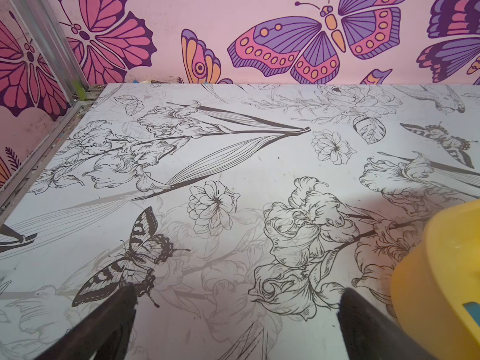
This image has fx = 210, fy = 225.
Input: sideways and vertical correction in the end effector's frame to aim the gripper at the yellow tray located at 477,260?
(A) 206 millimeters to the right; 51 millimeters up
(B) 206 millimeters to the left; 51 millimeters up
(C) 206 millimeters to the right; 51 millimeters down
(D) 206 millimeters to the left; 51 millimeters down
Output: (C) 206 millimeters to the right; 51 millimeters down
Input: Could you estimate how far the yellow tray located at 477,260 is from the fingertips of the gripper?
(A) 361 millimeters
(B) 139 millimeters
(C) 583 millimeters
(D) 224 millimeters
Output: (D) 224 millimeters
